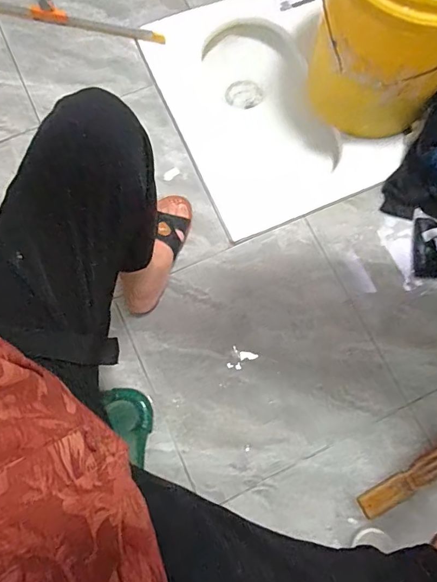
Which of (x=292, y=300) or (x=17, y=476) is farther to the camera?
(x=292, y=300)

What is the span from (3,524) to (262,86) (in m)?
1.09

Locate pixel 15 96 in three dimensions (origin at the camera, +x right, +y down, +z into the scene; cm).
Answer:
(-42.3, -40.9, 90.2)

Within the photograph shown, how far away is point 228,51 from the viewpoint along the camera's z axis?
102.1 cm

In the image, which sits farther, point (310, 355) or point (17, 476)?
point (310, 355)

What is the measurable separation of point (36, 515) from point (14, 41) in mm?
1002

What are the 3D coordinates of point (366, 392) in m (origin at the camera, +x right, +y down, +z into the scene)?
(0.267, 0.181, 0.779)

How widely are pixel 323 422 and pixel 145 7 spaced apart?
94.6cm

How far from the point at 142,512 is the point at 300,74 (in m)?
1.00

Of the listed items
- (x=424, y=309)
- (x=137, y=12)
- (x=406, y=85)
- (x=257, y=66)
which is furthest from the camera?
(x=257, y=66)

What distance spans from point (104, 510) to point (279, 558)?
31.5cm

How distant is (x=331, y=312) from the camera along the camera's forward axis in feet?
2.68

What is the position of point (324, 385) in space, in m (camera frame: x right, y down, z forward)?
(0.191, 0.168, 0.780)

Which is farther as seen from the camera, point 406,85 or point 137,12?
point 137,12

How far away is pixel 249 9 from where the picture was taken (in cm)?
96.4

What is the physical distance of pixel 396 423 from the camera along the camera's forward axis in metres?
0.76

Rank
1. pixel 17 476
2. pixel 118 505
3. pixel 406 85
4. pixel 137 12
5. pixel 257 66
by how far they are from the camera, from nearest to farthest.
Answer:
1. pixel 17 476
2. pixel 118 505
3. pixel 406 85
4. pixel 137 12
5. pixel 257 66

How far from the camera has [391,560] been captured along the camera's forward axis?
0.48 m

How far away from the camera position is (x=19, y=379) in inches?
9.02

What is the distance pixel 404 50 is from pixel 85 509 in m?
0.70

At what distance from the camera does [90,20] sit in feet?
3.08

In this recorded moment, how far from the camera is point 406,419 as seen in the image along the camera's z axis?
0.77 metres

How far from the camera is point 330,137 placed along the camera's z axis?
952 millimetres
